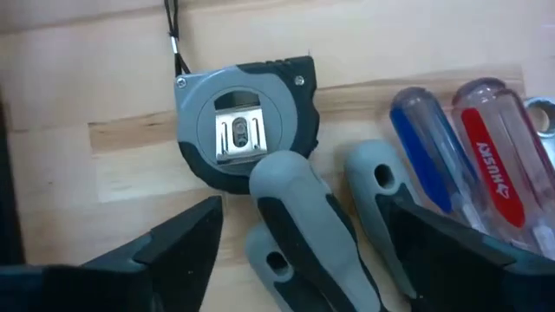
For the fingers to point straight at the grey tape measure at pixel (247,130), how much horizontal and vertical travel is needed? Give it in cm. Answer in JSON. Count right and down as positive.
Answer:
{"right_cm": -2.4, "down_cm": -2.6}
